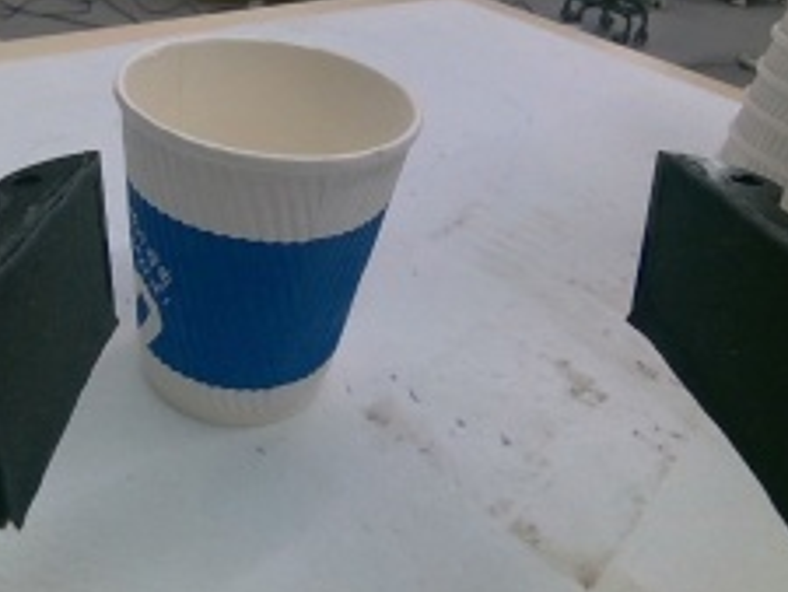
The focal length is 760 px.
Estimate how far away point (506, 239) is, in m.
0.334
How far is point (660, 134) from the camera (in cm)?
47.9
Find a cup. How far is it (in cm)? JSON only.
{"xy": [267, 236], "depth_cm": 17.3}
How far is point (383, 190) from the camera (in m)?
0.185
